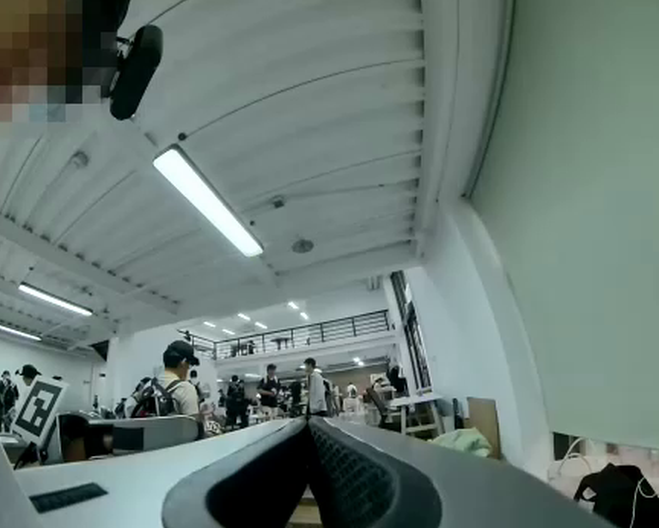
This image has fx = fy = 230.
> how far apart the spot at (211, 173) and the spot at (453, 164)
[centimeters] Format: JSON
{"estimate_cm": 181.2}
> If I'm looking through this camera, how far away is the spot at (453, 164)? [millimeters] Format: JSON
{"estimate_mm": 1629}
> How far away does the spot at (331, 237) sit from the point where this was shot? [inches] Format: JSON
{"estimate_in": 103.8}
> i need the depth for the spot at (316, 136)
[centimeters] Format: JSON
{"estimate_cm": 159.1}
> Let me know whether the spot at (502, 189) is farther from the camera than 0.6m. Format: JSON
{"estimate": true}
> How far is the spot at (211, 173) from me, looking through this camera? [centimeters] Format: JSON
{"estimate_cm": 163.7}
